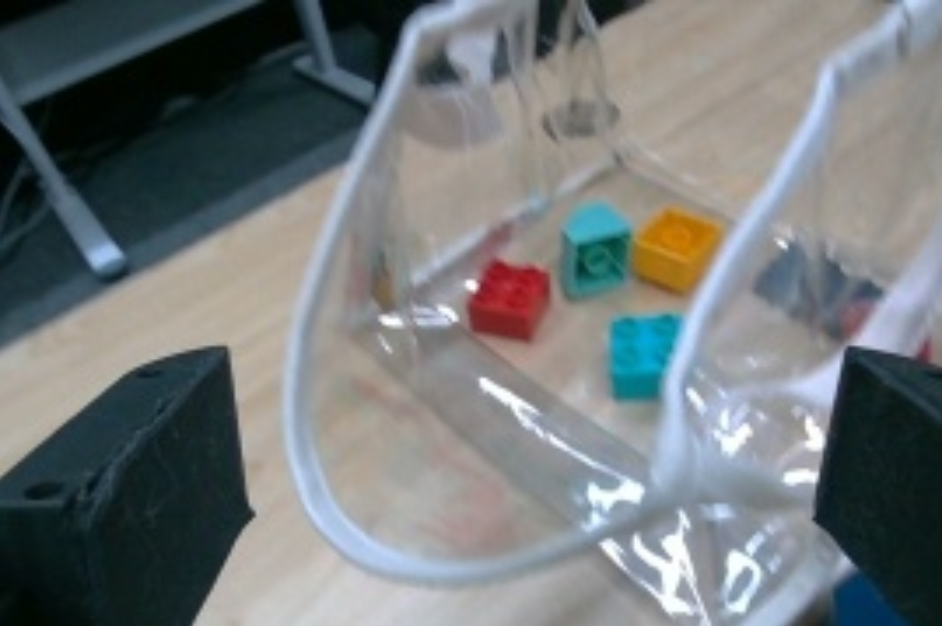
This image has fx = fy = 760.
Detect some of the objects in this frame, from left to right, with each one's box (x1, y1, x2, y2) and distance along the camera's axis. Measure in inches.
1. red toy block: [466, 259, 550, 339], 13.9 in
2. teal toy block: [560, 203, 630, 301], 14.4 in
3. blue toy block: [609, 315, 679, 402], 12.6 in
4. yellow toy block: [630, 206, 721, 294], 14.3 in

